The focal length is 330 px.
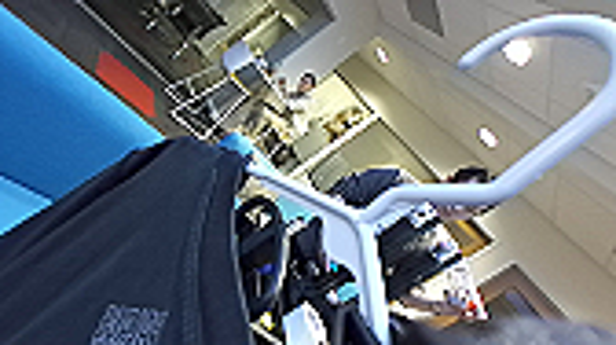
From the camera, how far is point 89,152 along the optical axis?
898 mm

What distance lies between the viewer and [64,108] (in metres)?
0.815

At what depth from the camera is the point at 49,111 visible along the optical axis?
808 millimetres

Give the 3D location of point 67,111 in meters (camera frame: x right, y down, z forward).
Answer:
(-0.594, -0.175, 0.823)

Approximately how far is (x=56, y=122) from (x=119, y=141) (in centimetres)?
14.5

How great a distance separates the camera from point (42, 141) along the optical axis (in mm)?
839

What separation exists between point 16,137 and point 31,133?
0.033 meters

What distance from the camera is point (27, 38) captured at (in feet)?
2.438

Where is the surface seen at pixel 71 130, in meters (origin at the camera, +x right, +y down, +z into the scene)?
(-0.604, -0.133, 0.850)

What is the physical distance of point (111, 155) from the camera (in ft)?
3.020

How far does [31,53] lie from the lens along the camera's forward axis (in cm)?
74.6

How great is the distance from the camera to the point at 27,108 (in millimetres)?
785

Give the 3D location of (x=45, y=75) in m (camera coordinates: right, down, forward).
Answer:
(-0.608, -0.251, 0.769)

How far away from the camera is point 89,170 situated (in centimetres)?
91.4
